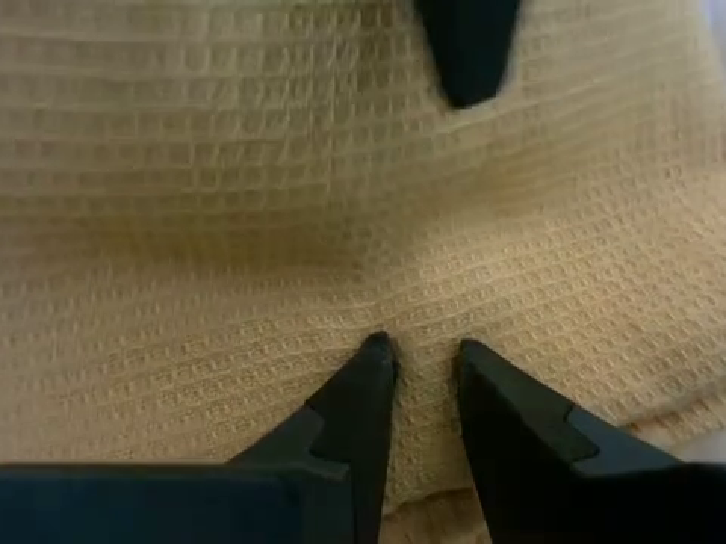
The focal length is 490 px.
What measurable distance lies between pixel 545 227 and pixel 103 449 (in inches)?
4.19

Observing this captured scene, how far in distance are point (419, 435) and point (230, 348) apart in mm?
42

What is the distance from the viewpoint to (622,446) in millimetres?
60

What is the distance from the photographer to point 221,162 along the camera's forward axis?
9.0 centimetres

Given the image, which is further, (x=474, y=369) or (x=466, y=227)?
(x=466, y=227)

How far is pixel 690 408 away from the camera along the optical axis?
0.119 metres

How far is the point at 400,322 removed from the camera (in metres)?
0.106

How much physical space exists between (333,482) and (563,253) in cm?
9.5

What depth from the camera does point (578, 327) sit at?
0.112 meters

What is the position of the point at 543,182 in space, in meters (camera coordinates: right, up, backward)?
(0.044, 0.022, -0.118)

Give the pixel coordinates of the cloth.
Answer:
[424,360]

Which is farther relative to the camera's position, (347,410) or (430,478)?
(430,478)

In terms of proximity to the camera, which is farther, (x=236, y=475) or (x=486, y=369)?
(x=486, y=369)

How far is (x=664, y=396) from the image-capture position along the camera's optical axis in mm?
111

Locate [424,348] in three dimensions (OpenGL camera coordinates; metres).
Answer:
(0.013, -0.016, -0.104)

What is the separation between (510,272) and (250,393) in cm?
6.4

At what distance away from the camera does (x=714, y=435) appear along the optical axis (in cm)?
12.5

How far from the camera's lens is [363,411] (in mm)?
72
